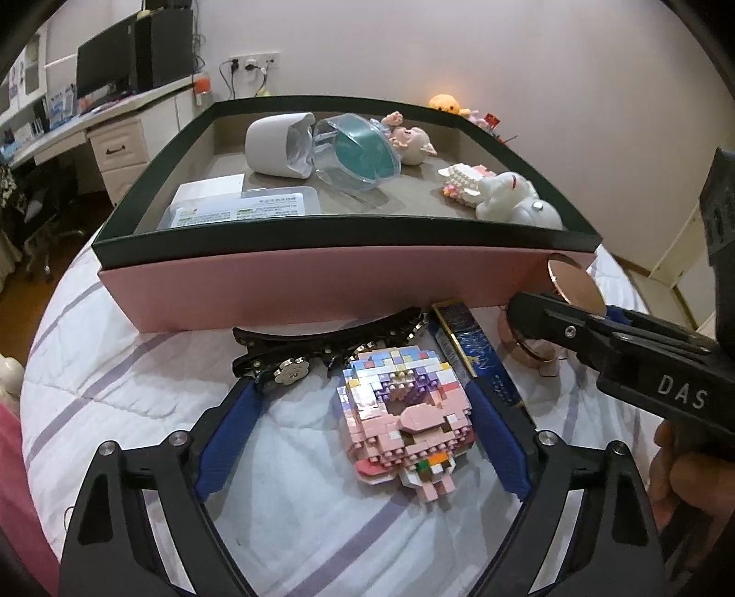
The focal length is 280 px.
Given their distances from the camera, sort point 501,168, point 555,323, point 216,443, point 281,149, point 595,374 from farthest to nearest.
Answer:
point 501,168, point 281,149, point 595,374, point 555,323, point 216,443

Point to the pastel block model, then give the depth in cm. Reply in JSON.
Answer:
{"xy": [404, 413], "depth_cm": 8.8}

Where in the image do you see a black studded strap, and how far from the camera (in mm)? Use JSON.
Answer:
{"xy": [322, 345], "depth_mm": 118}

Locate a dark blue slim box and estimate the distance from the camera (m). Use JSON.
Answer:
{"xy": [478, 358], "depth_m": 0.119}

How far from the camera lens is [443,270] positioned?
12.1 centimetres

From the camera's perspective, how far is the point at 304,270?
0.347ft

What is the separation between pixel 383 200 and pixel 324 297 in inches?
4.53

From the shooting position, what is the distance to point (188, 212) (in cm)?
12.1

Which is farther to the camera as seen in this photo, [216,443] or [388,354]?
[388,354]

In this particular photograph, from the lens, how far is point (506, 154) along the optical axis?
20.8 cm

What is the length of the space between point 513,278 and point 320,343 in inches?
4.15

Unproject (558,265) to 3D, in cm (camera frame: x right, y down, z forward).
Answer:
(10.5, -1.9, 12.3)

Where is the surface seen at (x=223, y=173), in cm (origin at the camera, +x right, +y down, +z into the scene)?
(-11.9, -11.1, 20.6)

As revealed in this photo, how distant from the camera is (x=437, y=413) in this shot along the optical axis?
89 millimetres

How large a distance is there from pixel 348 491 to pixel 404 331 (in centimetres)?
7.5

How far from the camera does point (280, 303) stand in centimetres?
11.8

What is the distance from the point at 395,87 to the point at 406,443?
1.34m

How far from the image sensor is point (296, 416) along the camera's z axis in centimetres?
10.3

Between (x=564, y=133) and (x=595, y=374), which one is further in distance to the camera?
(x=564, y=133)

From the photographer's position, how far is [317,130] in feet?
0.63

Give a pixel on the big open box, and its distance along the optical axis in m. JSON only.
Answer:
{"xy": [322, 294], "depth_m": 0.118}
